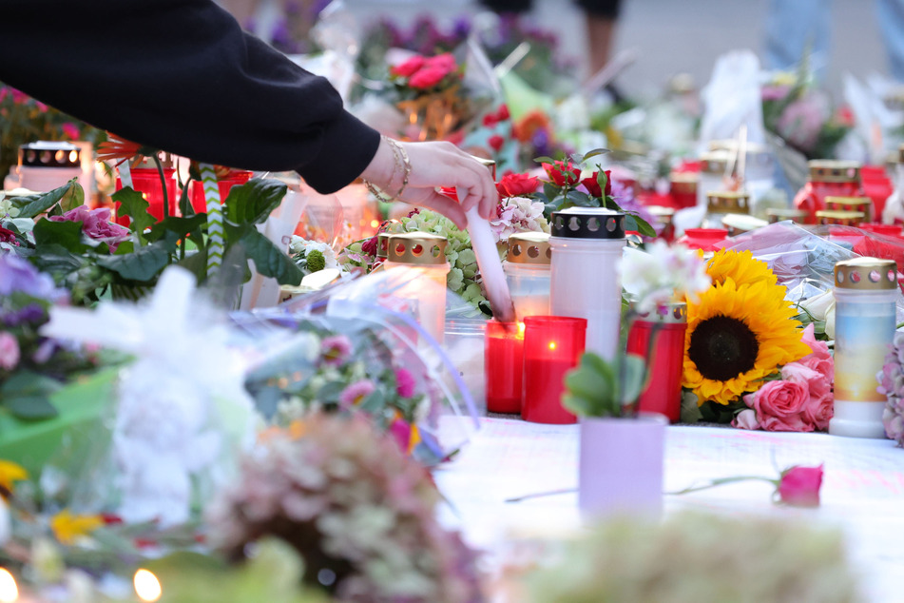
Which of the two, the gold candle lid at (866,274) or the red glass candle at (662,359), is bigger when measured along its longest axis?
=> the red glass candle
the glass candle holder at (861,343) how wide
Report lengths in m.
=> 0.06m
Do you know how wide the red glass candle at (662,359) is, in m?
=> 0.06m
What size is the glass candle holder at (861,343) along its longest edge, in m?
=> 0.18m
